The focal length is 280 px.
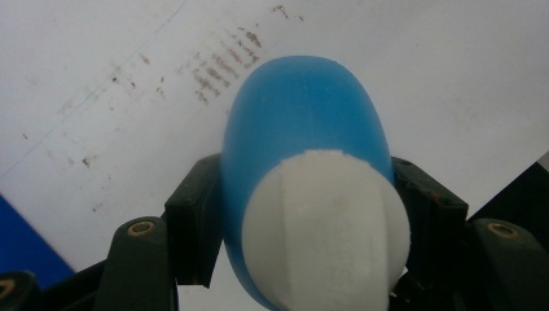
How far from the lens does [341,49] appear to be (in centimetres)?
23.7

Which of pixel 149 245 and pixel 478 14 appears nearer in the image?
pixel 149 245

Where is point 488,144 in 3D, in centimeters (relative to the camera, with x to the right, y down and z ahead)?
(18.6, -0.9, 23.9)

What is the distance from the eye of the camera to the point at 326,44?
0.237 meters

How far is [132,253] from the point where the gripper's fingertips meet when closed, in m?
0.068

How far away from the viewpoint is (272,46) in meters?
0.237

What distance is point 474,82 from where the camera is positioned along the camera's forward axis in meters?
0.237

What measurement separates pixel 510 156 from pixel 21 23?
0.435 metres

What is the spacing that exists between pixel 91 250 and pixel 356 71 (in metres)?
0.278

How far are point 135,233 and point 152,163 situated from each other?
189 millimetres

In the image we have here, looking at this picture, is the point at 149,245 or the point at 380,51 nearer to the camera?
the point at 149,245

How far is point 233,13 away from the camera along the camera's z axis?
0.236 meters

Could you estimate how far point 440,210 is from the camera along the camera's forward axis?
71mm

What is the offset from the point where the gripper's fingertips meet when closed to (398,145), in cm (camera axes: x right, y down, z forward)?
(9.6, -1.5, 12.7)

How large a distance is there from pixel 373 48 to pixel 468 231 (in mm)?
203

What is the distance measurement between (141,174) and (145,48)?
108mm

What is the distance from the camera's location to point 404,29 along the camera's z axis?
0.236 meters

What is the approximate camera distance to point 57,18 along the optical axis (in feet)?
0.781

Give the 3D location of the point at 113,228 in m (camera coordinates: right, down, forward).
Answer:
(-0.140, 0.064, 0.243)

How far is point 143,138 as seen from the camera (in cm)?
24.0

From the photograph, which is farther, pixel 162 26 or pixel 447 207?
pixel 162 26

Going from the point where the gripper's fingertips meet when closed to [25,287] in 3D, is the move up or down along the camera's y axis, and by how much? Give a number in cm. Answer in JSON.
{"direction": "down", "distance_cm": 1.8}

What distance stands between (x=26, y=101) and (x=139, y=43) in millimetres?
111

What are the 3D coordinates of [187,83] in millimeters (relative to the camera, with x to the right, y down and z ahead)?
(-73, -61, 238)

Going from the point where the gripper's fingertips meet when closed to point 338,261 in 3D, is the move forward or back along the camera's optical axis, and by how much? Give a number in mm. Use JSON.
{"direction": "back", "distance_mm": 61}
